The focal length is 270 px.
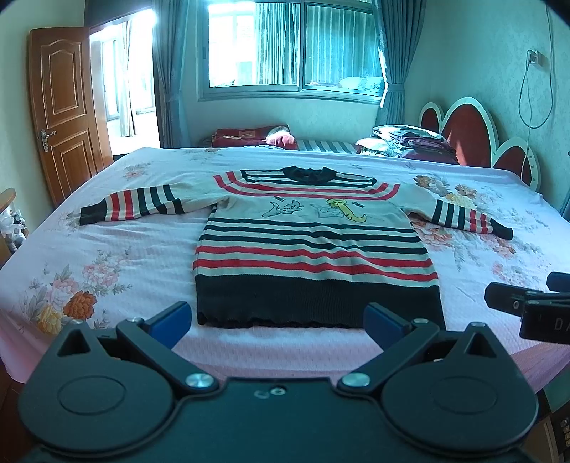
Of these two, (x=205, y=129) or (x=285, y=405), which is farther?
(x=205, y=129)

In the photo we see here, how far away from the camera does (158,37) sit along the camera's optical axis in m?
1.52

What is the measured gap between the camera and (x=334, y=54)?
190.8 cm

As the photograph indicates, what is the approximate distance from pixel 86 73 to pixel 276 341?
2.89 meters

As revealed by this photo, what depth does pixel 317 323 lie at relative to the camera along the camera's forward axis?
346 mm

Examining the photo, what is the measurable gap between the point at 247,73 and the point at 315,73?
0.62m

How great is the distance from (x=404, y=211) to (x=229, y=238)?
0.42 m

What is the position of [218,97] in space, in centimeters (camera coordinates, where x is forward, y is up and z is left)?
(205.1, 127.1, 53.3)

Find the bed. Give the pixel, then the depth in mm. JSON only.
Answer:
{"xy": [118, 249], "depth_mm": 452}

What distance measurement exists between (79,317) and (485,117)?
2.10 metres

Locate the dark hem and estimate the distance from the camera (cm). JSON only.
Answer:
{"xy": [317, 303], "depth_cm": 37.3}

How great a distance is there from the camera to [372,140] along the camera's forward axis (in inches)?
65.55

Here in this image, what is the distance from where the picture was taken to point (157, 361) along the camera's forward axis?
2.60 inches

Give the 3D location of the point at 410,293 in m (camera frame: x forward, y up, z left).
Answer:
(0.383, -0.082, -0.210)

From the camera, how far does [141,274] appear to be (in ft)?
1.33

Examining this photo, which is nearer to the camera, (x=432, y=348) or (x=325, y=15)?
(x=432, y=348)

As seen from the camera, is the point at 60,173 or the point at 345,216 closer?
the point at 345,216

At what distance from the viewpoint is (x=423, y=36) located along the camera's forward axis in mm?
1594

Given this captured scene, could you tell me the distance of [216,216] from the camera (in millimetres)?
554
